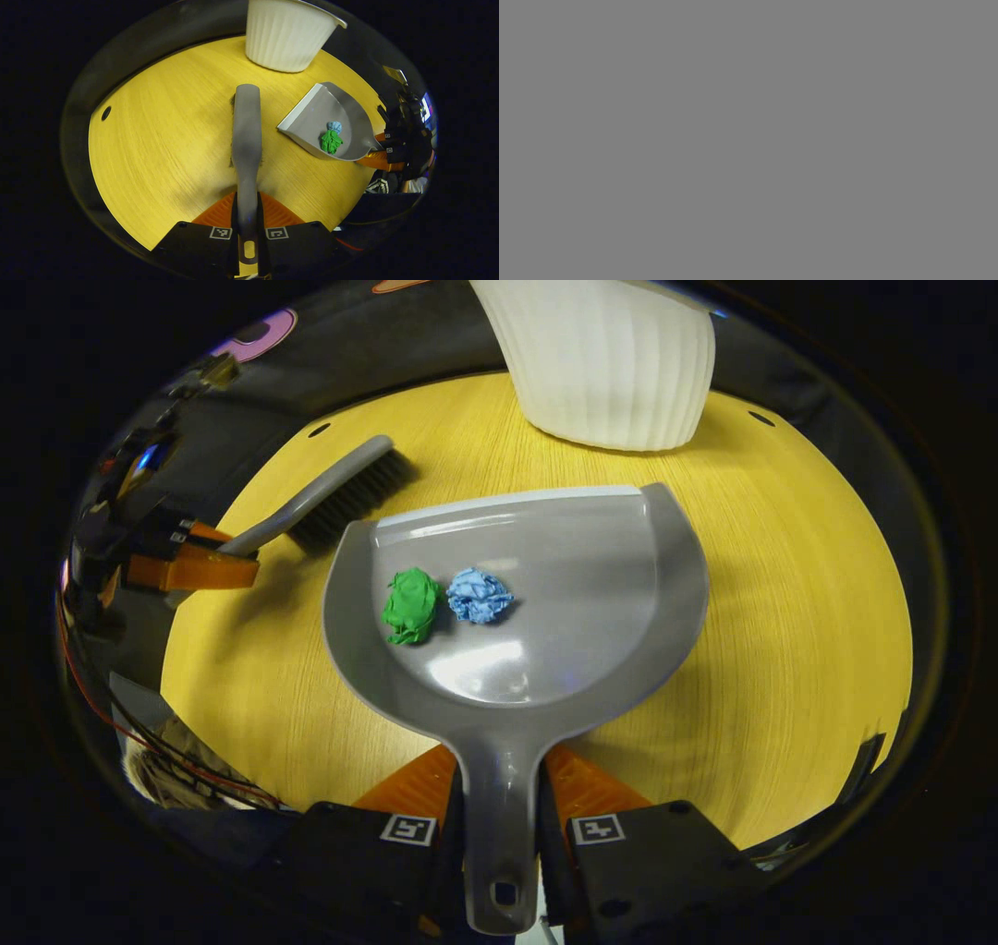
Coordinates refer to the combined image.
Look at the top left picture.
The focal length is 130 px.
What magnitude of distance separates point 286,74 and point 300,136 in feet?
0.60

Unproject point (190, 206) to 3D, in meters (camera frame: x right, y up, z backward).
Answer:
(-0.083, -0.106, -0.140)

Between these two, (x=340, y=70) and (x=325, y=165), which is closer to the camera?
(x=325, y=165)

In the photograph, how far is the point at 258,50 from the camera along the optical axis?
205mm

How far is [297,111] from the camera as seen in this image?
0.703ft

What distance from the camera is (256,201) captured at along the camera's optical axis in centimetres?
10.8

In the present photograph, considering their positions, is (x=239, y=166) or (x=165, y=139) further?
(x=165, y=139)

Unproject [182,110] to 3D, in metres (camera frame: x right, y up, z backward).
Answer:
(-0.113, 0.058, -0.190)

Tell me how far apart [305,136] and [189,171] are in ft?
0.64

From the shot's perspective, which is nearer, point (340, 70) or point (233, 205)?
point (233, 205)

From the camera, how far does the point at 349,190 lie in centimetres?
17.8

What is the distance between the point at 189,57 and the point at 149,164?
31.9 centimetres

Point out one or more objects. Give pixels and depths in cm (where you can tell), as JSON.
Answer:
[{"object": "broom", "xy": [246, 128], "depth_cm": 13.1}, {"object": "lit screen", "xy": [426, 108]}]

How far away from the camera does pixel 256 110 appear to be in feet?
0.47

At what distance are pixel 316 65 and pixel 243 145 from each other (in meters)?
0.37

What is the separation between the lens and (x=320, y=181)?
0.18 meters

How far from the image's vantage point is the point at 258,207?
105 millimetres

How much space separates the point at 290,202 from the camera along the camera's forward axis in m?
0.16
